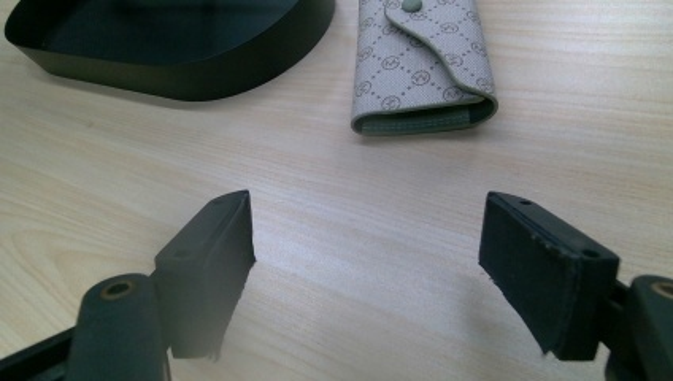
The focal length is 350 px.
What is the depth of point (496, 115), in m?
0.163
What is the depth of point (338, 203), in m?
0.158
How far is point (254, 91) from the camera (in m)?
0.212
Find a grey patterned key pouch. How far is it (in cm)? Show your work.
Pixel: (424, 76)
Edge pixels: (356, 67), (489, 67)
Span in pixels = 489 - 356 = 133 px
True span: about 6.2 cm
Distance from the camera = focal length * true span / span in pixels = 350 * 6.2 / 133 = 16.3 cm
